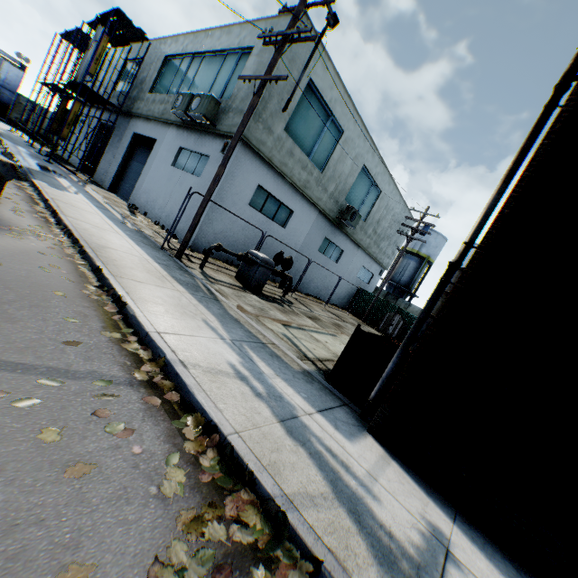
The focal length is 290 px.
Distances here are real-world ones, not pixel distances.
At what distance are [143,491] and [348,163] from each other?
17.1m

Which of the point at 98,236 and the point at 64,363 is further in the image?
the point at 98,236

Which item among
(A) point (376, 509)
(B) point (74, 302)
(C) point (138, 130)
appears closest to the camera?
(A) point (376, 509)

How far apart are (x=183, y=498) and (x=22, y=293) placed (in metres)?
3.22

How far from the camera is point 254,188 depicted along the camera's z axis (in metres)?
12.8

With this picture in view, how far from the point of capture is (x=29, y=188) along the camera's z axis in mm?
8812

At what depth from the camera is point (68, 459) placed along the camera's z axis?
198 centimetres

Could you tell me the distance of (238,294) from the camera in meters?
8.80

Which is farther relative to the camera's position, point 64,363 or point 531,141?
point 531,141

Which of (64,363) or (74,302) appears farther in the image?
(74,302)

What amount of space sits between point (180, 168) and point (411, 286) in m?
28.8

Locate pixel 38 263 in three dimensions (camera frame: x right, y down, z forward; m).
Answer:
(-3.90, -0.40, 4.49)

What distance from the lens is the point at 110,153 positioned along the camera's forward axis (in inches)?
761

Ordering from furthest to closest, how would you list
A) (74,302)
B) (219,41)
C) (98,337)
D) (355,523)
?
(219,41) > (74,302) > (98,337) > (355,523)

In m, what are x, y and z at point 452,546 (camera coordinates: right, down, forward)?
(1.60, 2.52, 2.83)

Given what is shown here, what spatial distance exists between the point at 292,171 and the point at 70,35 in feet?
78.9

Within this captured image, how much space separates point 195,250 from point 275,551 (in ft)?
37.2

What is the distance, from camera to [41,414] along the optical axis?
2186 millimetres

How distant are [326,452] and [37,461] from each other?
8.48 ft

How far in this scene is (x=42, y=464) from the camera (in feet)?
6.13

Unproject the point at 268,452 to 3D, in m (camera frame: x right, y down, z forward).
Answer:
(-0.19, 1.56, 2.76)

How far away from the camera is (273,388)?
4.07 meters

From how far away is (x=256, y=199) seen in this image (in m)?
13.3
